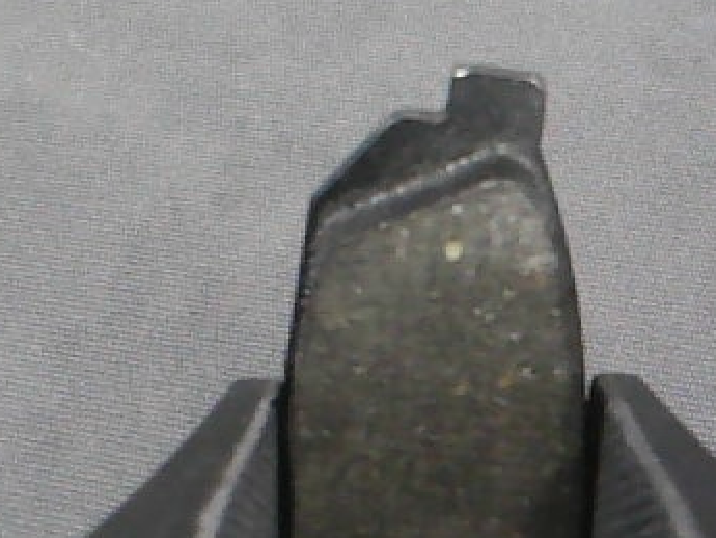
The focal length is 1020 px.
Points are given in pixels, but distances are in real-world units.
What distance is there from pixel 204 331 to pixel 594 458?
0.31 m

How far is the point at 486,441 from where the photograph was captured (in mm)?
116

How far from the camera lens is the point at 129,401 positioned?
1.319 feet

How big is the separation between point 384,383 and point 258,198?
0.32 meters

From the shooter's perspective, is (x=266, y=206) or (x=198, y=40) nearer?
(x=266, y=206)

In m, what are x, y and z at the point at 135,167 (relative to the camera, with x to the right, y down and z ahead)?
(-0.096, -0.045, 0.454)

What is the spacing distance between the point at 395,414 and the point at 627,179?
0.31 m

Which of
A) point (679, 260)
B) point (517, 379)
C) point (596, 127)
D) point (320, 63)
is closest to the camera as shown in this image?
point (517, 379)

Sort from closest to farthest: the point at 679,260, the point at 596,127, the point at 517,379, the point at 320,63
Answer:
1. the point at 517,379
2. the point at 679,260
3. the point at 596,127
4. the point at 320,63

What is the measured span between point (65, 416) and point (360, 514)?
1.009 feet

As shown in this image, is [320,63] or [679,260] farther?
[320,63]

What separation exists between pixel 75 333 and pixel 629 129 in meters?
0.24

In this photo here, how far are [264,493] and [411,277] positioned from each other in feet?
0.09

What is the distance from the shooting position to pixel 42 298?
0.43 metres

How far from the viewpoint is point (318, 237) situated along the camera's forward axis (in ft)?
0.39

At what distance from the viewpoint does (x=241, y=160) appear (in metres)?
0.45

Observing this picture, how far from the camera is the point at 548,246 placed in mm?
114

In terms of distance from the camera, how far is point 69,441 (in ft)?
1.31

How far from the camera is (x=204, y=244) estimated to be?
0.43 m

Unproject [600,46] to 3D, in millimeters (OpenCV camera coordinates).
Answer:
(106, -97, 438)

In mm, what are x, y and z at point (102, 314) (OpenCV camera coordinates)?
(-101, 18, 422)

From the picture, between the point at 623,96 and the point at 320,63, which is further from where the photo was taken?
the point at 320,63

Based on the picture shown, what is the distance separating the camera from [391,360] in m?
0.12
